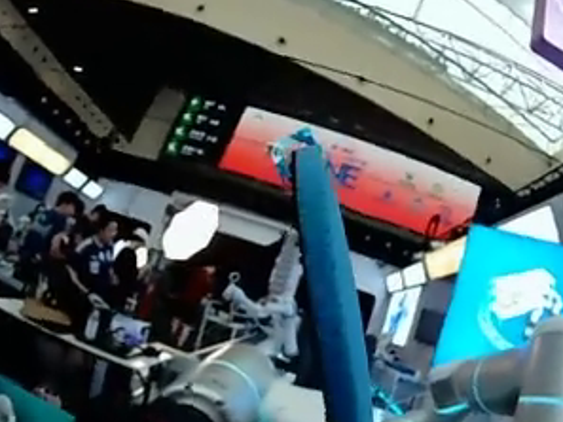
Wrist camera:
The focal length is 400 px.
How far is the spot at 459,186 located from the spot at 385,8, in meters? 3.4
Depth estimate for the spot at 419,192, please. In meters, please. 6.8
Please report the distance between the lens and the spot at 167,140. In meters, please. 7.3
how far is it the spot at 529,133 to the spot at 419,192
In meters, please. 2.3
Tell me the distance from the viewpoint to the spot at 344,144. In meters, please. 7.0
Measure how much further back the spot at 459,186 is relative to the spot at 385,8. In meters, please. 1.3
